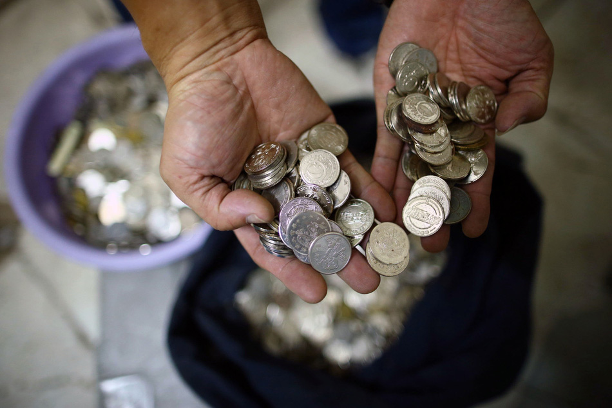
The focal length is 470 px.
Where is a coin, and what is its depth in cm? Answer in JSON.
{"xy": [305, 230], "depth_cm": 27.3}
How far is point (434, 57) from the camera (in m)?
0.325
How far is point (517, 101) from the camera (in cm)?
29.4
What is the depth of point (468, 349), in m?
0.376
